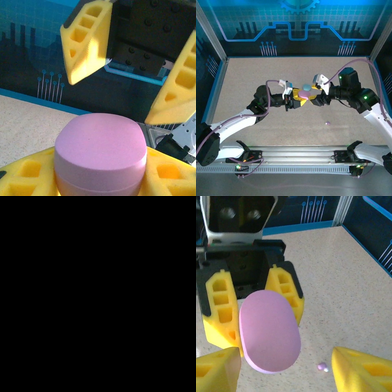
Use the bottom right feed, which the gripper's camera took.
> Would the case located at 269,332 make it through a 0.92 inches-wide passage?
no
> What's the distance from my viewpoint to the table located at 321,366? Answer in inches. A rough figure will do.
15 inches
> Please tell me how long the case located at 269,332 is. Answer in inches. A rough figure will do.
2 inches
